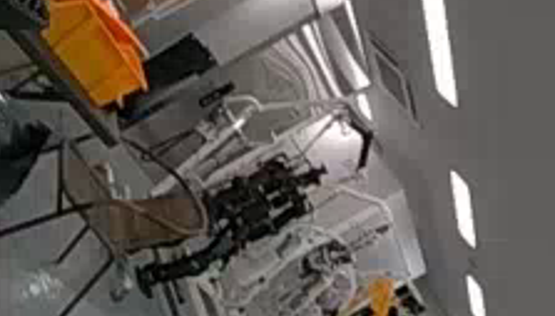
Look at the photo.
Question: Point x=265, y=210 and point x=384, y=187: which one is nearer to the camera?
Answer: point x=265, y=210

Question: how far behind point x=125, y=53, depth-wise, is point x=302, y=297? (in meters) Just the number.
Answer: 3.68

Question: Estimate the true distance between point x=384, y=187 and point x=541, y=133. (in meters) Just the number.
Answer: 3.54

Question: From the camera, how far is point x=541, y=133? (in meters) Just the number.
Answer: 3.75

Question: Point x=499, y=113 vs point x=394, y=90, which is nearer the lens?
Answer: point x=499, y=113

Question: I'd like to know the distance between point x=499, y=113 and point x=394, y=90. (in meters) Just the number.
Answer: 1.94

Question: Tell me the distance between point x=302, y=297 and point x=265, y=210. (in meters) Just the number.
Answer: 2.15

